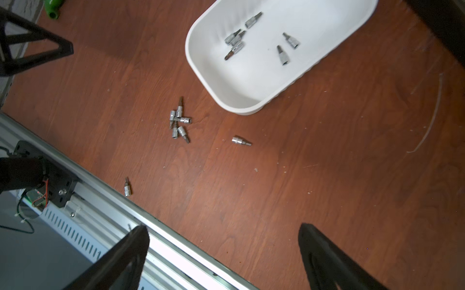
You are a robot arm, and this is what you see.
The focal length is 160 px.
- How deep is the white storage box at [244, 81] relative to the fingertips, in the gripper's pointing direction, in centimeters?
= 24.5
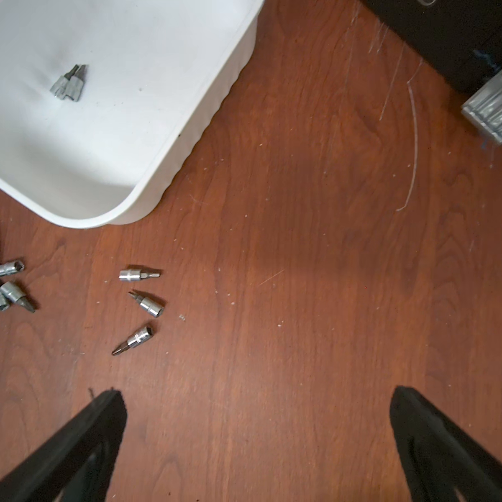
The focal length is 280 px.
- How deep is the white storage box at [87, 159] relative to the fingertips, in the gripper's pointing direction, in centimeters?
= 19.7
